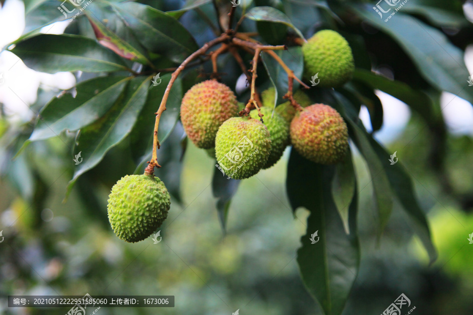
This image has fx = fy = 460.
distance from camera to the brown branch at pixel column 166, row 94: 0.206 m
the green lychee fruit at pixel column 137, row 207_width: 0.031 m
closer one (the elongated leaf at pixel column 370, row 162, the green lychee fruit at pixel column 137, row 207): the green lychee fruit
3D dist the elongated leaf at pixel column 370, row 162 to the brown branch at pixel column 166, row 94: 0.117 m
